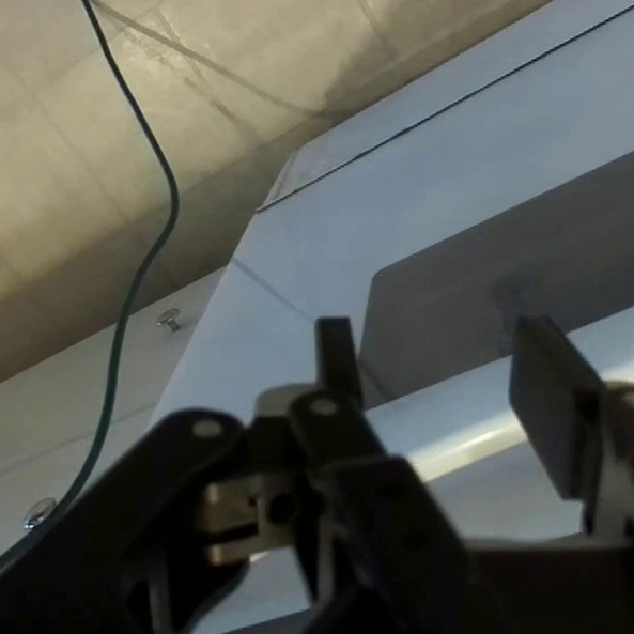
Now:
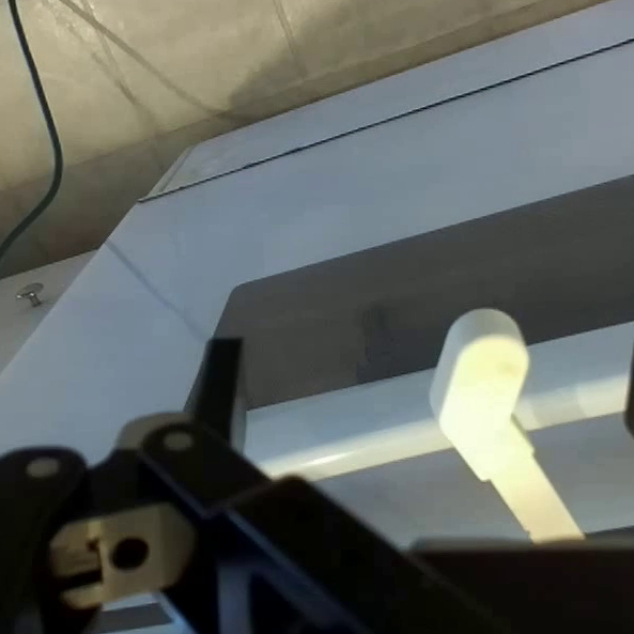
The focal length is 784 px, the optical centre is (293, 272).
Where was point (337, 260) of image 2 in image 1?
[475, 228]
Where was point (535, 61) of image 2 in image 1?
out of view
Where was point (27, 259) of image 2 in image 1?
[158, 288]
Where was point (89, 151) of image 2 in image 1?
[196, 174]
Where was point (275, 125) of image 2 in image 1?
[376, 112]
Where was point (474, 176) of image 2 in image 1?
[603, 118]
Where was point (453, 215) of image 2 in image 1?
[591, 160]
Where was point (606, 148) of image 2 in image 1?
out of view
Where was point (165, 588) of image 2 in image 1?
on the gripper
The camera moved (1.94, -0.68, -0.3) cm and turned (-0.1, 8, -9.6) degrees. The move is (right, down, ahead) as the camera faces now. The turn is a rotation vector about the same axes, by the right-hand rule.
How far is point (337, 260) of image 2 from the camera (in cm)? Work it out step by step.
Match in image 1: (475, 228)
Lens distortion: small
With the camera's turn undone = (475, 228) rotated by (0.1, -8, 9.6) degrees = (368, 249)
Shift in x = 368 - 337 = 31 px
Pixels from centre = 368 - 293 = 75 px
Depth = (focal length * move right - pixels from centre * move ahead) / shift = (784 * 1.94 - 75 * (-0.3)) / 31 = (1520.96 - (-22.5)) / 31 = 1543.46 / 31 = 49.8 cm
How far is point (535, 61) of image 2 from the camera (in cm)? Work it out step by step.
Match in image 1: out of view, so can't triangulate
Depth ≈ 74.0 cm
